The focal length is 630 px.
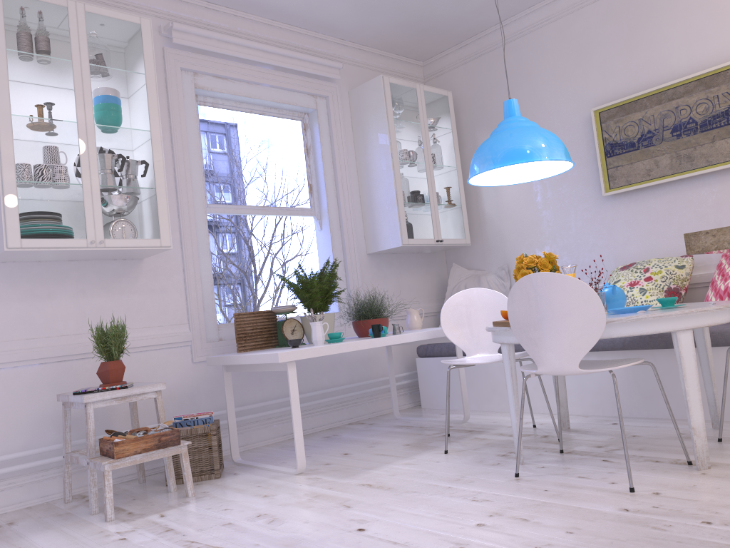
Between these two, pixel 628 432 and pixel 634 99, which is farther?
pixel 634 99

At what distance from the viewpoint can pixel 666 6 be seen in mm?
4135

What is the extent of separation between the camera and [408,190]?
4799mm

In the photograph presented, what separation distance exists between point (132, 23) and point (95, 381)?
77.9 inches

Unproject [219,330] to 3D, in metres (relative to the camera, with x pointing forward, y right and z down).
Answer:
(4.07, -0.94, 0.36)

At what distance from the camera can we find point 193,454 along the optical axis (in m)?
3.28

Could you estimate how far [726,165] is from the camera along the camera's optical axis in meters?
3.84

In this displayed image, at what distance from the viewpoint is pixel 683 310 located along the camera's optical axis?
249 cm

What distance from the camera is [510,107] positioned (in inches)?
133

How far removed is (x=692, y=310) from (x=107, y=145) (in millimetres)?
2871

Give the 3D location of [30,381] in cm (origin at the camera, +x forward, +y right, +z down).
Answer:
(327, -173, 55)

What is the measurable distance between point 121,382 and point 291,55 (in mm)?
2654

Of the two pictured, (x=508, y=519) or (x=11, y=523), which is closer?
(x=508, y=519)

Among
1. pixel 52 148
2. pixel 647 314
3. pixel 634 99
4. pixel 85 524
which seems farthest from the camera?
pixel 634 99

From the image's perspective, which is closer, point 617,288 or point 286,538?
point 286,538

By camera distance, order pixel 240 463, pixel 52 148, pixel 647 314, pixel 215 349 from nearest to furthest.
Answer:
pixel 647 314
pixel 52 148
pixel 240 463
pixel 215 349

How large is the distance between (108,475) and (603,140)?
12.2ft

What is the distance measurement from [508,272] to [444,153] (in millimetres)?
1092

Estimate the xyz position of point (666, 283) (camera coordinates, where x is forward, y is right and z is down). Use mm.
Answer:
(3884, 1855, 59)

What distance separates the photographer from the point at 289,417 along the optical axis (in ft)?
14.1

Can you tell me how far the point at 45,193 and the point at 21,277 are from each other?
1.76ft

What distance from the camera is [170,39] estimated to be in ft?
13.3

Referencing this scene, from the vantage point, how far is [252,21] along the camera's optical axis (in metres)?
4.46
